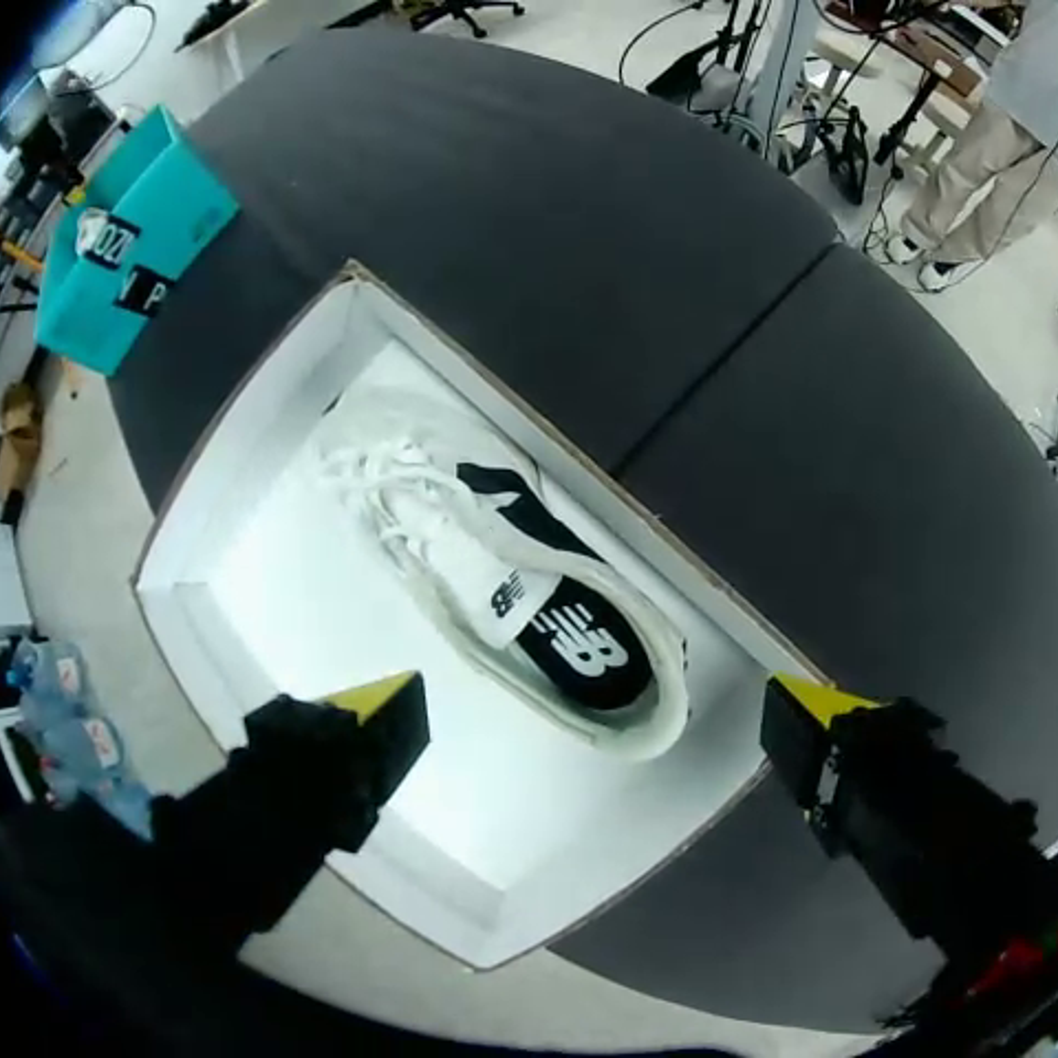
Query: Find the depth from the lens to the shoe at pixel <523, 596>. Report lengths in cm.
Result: 22.4 cm.
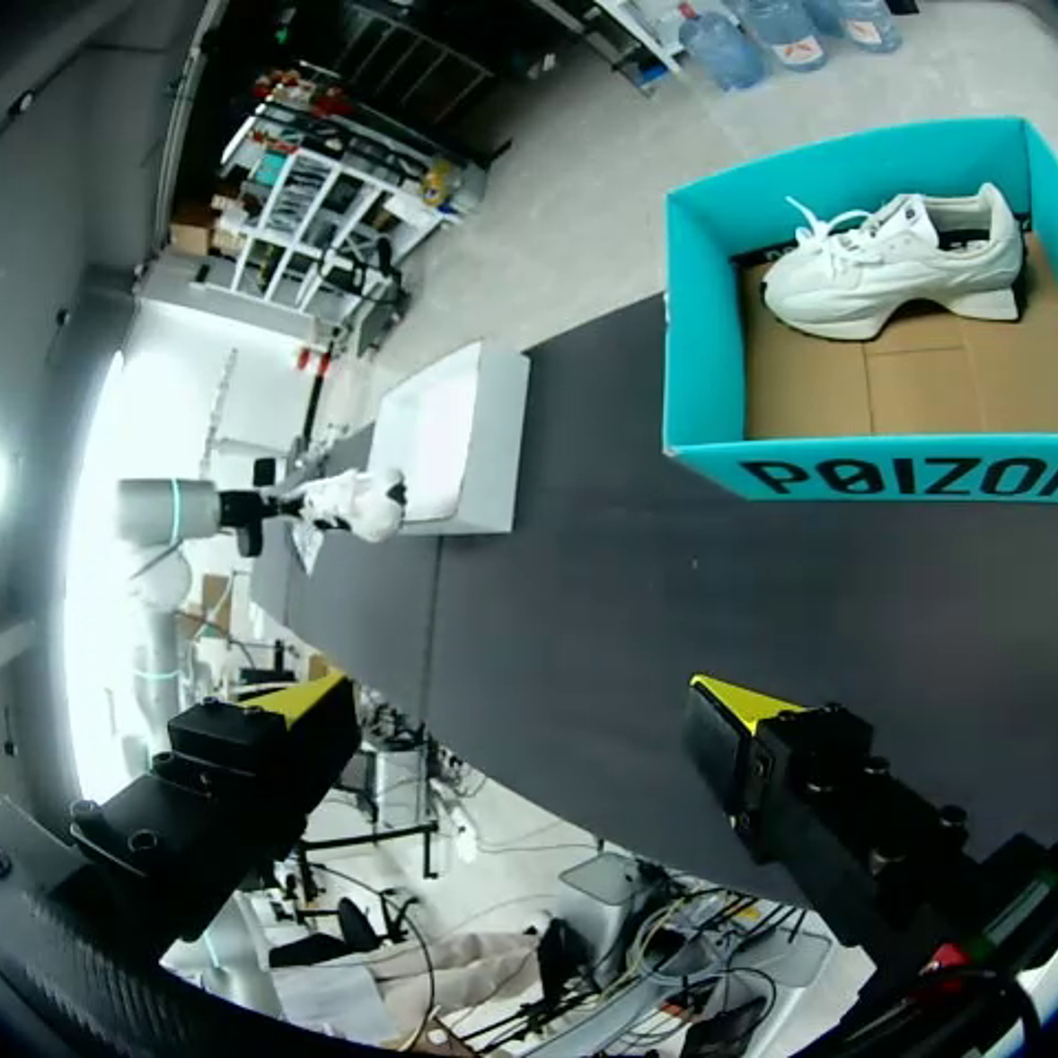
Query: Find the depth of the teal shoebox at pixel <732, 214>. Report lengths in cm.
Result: 37.2 cm.
